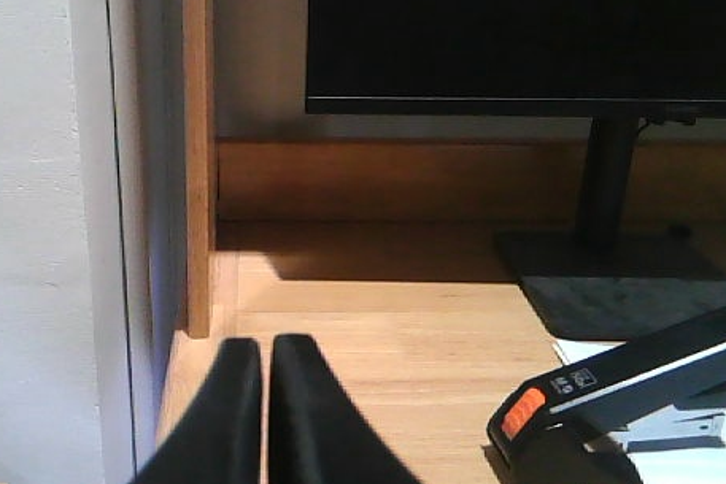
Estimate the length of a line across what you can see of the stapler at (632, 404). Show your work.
Actual size ≈ 6.1 cm
Opposite edges: (611, 349), (650, 450)
Size in pixels = √((650 − 611)² + (450 − 349)²) = 108 px
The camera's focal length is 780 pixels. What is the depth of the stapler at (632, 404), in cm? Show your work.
Distance = focal length × actual size / size in pixels = 780 × 6.1 / 108 = 44.1 cm
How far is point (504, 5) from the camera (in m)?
0.538
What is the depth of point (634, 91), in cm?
55.6
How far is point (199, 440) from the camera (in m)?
0.085
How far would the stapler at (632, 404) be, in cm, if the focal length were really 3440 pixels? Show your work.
Distance = focal length × actual size / size in pixels = 3440 × 6.1 / 108 = 194.3 cm
